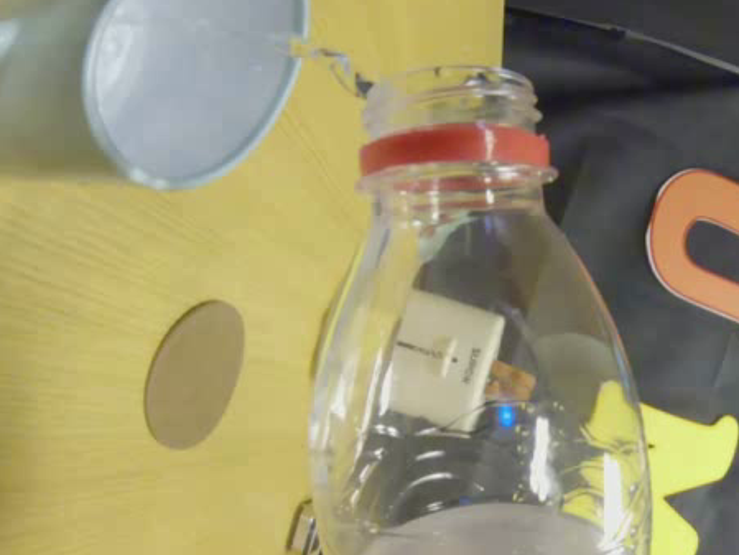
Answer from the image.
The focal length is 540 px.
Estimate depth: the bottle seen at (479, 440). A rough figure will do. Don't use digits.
eight centimetres

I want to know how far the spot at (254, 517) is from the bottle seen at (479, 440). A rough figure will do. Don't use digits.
forty-nine centimetres

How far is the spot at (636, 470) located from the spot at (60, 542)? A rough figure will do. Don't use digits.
thirty centimetres

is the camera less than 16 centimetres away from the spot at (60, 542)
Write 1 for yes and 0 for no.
0

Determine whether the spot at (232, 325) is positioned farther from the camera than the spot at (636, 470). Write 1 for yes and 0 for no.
1

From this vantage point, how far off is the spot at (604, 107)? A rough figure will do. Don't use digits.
ninety-three centimetres

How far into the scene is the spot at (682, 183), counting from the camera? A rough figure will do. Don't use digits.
eighty-seven centimetres

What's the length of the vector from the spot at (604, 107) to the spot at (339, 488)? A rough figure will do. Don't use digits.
one hundred four centimetres

